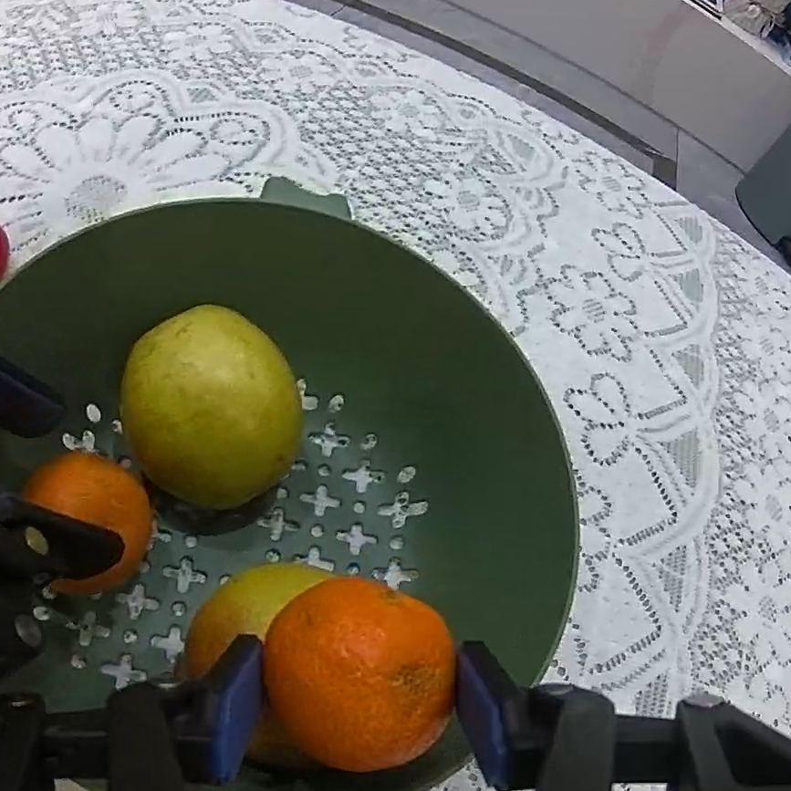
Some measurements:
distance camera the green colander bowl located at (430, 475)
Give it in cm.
26.8 centimetres
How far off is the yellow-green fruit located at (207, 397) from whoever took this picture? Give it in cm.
21.4 centimetres
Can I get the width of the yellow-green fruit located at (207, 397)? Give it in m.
0.060 metres
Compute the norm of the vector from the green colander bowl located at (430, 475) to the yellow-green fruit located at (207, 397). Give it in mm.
96 millimetres
